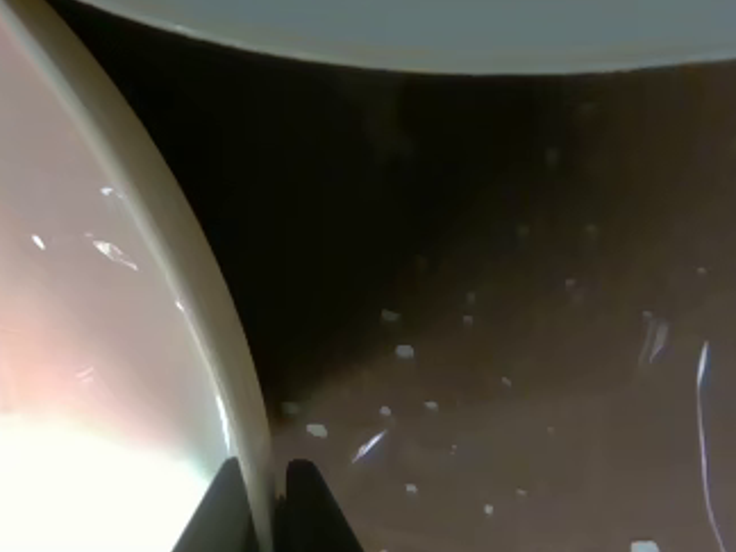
Which lies at a shorter distance from the camera: the point at (407, 346) or the point at (712, 164)? Answer in a sentence.
Of the two, the point at (407, 346) and the point at (712, 164), the one nearest the camera is the point at (712, 164).
Given the point at (132, 255) and the point at (228, 516), return the one closer to the camera. Answer in a sentence.
In the depth comparison of the point at (132, 255) and the point at (228, 516), the closer one is the point at (228, 516).
What distance is the point at (196, 214) from the camera at (millimetres)? Answer in a sentence.
From the lens, the point at (196, 214) is about 96 millimeters away.
Let me know the depth of the point at (569, 228). I need it in millimetres. Answer in a sentence.
The distance from the camera to the point at (569, 228) is 83 millimeters.
Distance between the point at (569, 228) and the point at (196, 214) please
I need it in millimetres. Answer in a sentence.
As the crow flies, the point at (569, 228) to the point at (196, 214) is 46 millimeters.
